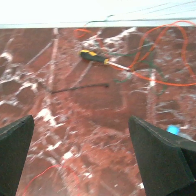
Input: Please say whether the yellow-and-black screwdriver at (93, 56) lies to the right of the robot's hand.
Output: yes
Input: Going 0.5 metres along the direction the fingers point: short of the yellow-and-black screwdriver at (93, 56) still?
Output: no
